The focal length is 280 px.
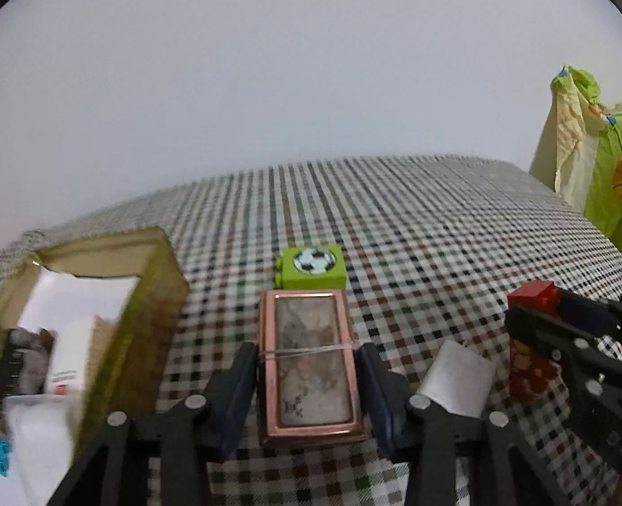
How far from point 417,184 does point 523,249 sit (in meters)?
0.154

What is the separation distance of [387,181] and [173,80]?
312 mm

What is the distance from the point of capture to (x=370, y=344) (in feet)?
0.356

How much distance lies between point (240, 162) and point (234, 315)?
0.925 feet

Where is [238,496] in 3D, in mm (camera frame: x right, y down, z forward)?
(-32, 106, 82)

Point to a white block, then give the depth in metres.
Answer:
(457, 380), 0.109 metres

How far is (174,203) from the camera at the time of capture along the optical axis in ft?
1.013

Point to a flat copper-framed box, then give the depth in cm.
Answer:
[309,360], 10.8 cm

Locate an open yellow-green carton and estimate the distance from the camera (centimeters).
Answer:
[137, 324], 11.5 centimeters

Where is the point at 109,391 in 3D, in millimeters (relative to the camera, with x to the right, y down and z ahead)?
(-86, 56, 82)

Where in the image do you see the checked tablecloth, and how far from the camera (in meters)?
(428, 225), 0.245 meters

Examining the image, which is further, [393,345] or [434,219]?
[434,219]

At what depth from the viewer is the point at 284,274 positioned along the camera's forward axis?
0.156 metres

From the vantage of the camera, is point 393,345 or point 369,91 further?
point 369,91

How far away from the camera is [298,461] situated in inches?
3.82

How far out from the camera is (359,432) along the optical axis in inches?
3.44

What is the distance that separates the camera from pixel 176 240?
0.789 ft

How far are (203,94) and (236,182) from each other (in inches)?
5.39

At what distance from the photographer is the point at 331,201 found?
11.15 inches

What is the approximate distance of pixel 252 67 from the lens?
298mm

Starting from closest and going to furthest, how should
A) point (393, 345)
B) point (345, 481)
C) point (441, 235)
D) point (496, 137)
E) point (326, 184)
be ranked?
point (345, 481) → point (393, 345) → point (441, 235) → point (326, 184) → point (496, 137)
